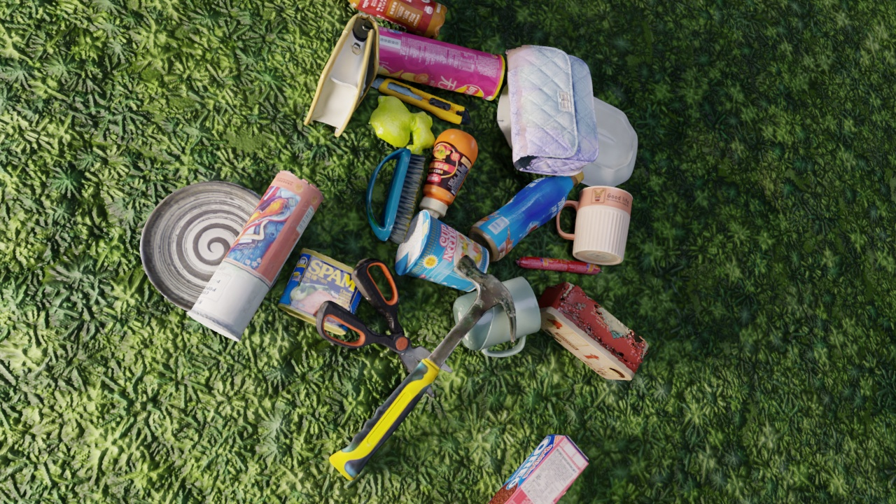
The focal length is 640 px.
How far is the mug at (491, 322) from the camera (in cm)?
92.1
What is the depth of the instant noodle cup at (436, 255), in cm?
91.4
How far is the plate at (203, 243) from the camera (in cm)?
84.3
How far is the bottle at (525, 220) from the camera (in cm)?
99.0
